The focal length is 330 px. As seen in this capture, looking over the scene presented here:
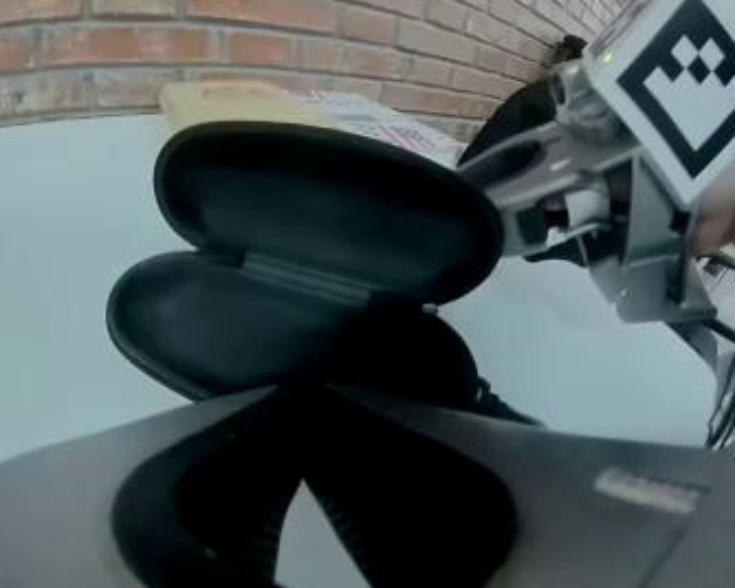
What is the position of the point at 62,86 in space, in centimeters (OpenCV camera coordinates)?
(-36.9, -24.5, 24.6)

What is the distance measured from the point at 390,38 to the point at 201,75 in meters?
0.34

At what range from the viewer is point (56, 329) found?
12.4cm

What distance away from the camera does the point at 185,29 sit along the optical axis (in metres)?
0.29

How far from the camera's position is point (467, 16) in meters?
0.53

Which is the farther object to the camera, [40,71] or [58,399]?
[40,71]

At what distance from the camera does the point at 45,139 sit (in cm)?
23.0

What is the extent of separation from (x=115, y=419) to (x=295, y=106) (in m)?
0.35

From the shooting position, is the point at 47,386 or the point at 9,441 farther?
the point at 47,386

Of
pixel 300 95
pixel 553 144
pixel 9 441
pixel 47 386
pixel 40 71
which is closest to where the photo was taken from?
pixel 9 441

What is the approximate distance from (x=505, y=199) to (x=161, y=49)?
437 mm

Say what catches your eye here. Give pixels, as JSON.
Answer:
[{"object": "lid", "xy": [326, 208]}]

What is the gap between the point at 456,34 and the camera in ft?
1.80

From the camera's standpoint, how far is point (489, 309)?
9.28 inches

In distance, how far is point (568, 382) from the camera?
0.673 ft

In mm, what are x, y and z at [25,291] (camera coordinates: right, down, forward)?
(-187, 9, 127)

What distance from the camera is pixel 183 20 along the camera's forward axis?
285mm
